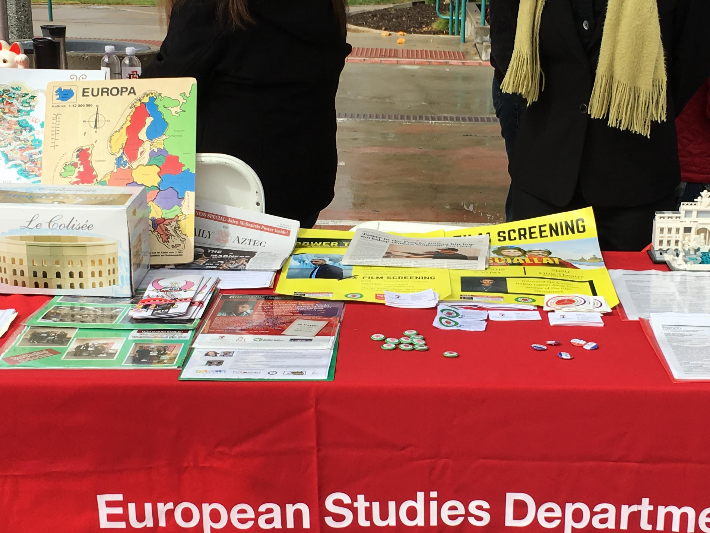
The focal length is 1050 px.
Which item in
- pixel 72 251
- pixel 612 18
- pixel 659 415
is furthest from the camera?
pixel 612 18

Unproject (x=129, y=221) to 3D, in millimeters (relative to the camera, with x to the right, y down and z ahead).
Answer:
(-440, -88, 2104)

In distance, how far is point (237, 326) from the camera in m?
2.03

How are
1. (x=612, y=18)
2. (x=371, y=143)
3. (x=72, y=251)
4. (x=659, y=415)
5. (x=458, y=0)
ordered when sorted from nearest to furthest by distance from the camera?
(x=659, y=415), (x=72, y=251), (x=612, y=18), (x=371, y=143), (x=458, y=0)

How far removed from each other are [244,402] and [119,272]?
50 centimetres

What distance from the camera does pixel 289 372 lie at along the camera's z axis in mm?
1805

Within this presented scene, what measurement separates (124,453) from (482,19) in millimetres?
10756

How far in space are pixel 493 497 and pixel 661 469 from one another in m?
0.29

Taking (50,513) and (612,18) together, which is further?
(612,18)

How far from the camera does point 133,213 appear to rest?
2.13 m

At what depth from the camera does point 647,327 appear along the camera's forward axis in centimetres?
200

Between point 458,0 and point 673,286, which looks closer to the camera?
point 673,286

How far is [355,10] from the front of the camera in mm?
17661

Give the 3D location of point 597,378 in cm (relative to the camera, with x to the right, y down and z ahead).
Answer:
(42, 19, 177)

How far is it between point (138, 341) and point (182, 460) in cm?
25

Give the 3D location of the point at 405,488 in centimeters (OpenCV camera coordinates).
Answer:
(9, 38, 181)

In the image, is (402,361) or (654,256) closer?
(402,361)

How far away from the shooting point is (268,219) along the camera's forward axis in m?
2.51

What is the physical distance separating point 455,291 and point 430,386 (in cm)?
47

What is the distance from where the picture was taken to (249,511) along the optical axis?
183cm

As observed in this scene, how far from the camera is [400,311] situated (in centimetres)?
212

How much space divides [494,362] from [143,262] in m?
0.81

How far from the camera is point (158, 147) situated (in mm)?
2316
